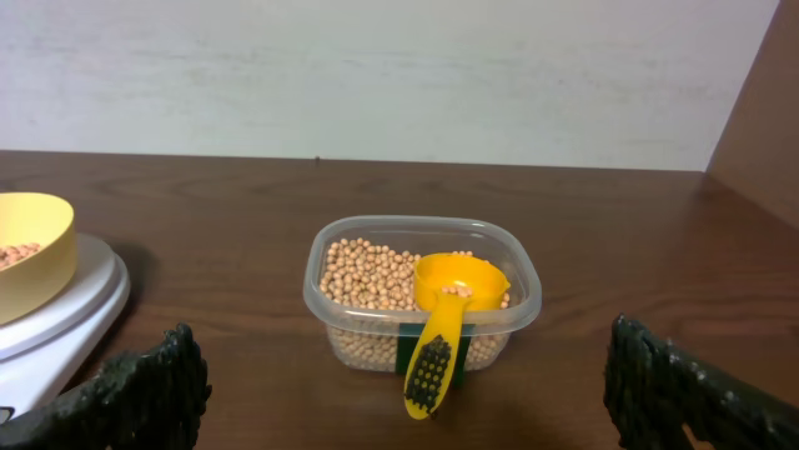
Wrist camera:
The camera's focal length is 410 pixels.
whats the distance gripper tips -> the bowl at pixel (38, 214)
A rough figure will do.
0.35 m
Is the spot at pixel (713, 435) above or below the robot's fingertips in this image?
below
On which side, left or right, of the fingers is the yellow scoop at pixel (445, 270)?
right
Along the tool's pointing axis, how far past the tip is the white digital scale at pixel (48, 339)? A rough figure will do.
0.14 m
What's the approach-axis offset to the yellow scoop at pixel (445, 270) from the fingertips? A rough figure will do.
0.19 m
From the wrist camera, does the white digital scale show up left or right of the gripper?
left
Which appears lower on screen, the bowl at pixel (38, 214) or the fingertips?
the fingertips
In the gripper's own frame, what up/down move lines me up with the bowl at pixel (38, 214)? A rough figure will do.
down by 0.05 m
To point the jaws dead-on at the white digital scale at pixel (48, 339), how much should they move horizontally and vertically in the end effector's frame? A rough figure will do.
left by 0.23 m / down by 0.11 m
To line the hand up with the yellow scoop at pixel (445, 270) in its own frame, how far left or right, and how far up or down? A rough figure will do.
right by 0.04 m / down by 0.09 m
